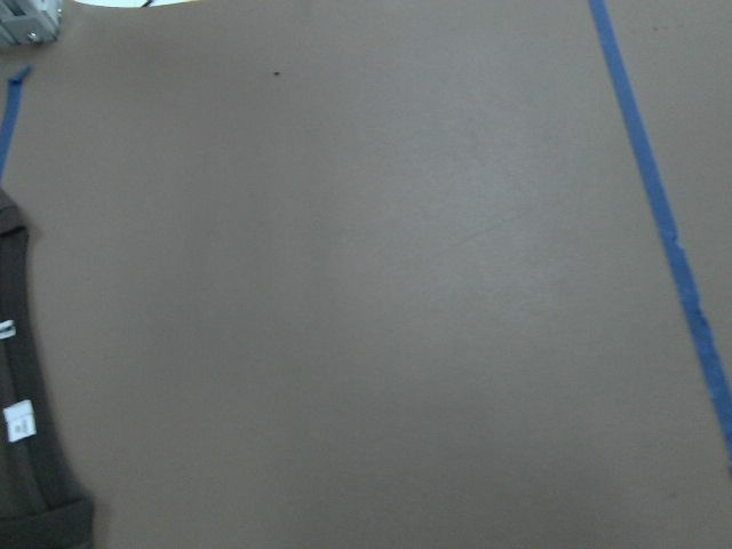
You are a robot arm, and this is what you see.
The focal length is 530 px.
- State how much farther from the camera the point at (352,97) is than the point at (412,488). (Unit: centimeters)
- Around 9 cm
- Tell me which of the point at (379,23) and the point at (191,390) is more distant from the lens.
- The point at (379,23)
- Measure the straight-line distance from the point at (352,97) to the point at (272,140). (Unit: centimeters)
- Around 6 cm
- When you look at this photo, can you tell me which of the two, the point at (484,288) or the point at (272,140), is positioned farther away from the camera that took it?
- The point at (272,140)
